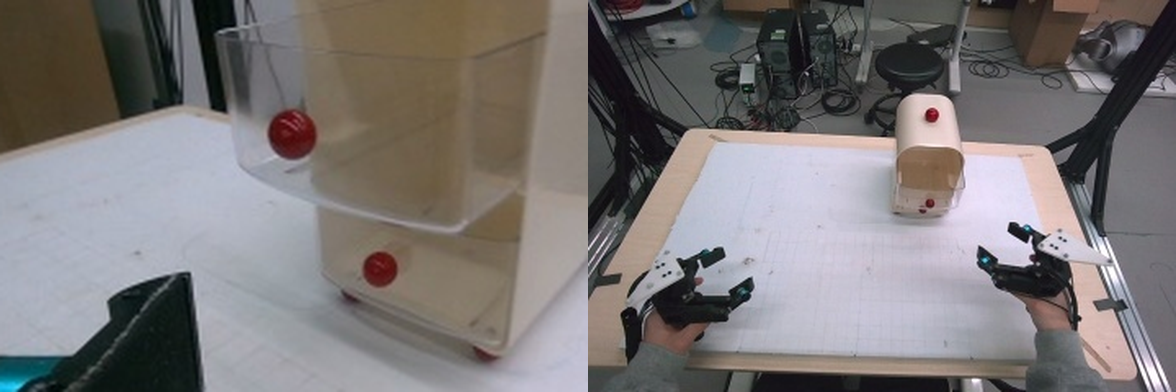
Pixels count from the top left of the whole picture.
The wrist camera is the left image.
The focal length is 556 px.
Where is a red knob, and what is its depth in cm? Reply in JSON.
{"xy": [289, 133], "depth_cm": 21.7}
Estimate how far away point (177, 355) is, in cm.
8.8
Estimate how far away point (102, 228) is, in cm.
44.5
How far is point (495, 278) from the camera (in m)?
0.252
